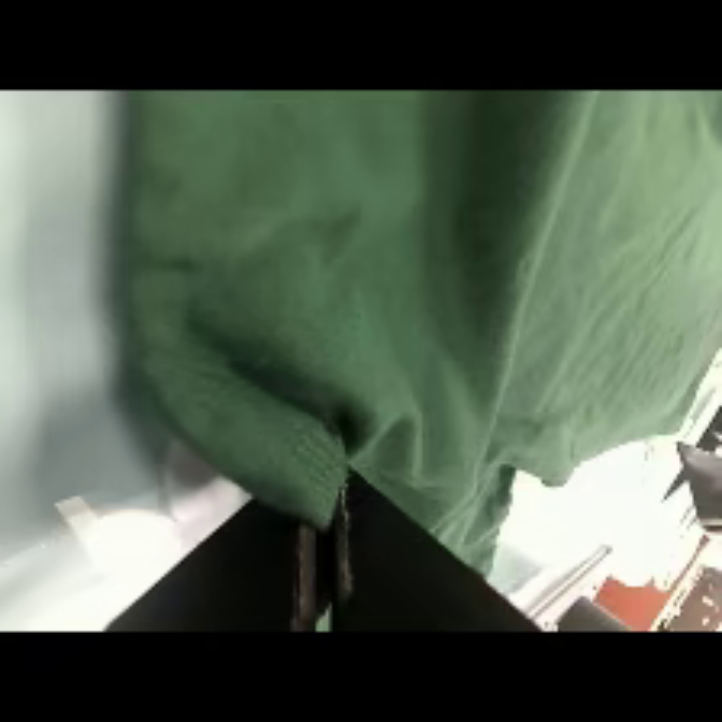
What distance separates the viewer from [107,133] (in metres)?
0.107

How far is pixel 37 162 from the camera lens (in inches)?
4.01

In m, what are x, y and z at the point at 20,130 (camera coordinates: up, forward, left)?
(0.031, 0.098, 0.040)

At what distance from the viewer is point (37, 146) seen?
3.97 inches

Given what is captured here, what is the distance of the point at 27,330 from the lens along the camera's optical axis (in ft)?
0.371

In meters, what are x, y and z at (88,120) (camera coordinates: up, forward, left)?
(0.034, 0.104, 0.033)

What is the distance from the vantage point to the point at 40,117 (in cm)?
9.9

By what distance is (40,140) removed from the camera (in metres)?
0.101

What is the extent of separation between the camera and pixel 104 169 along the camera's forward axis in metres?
0.110

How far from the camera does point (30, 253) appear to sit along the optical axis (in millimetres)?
108

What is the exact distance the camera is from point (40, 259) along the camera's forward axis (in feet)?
0.358
